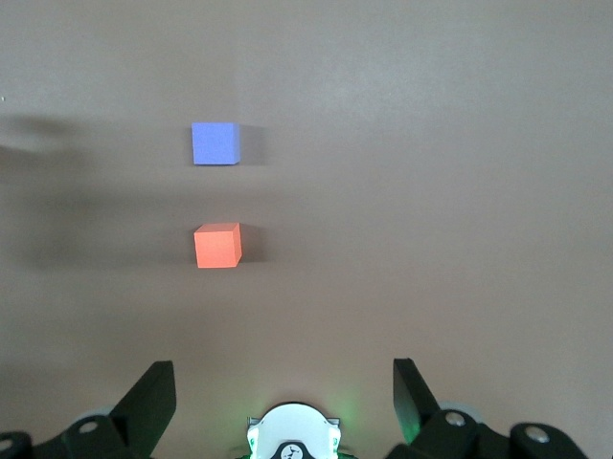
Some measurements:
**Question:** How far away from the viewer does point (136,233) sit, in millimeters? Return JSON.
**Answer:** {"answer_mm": 652}

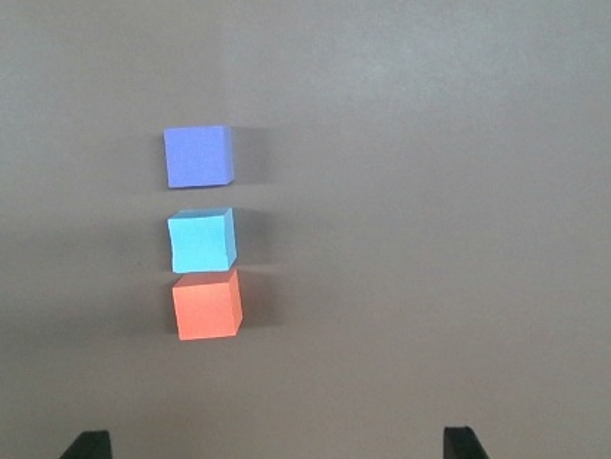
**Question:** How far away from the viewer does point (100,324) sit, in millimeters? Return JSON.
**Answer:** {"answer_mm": 684}

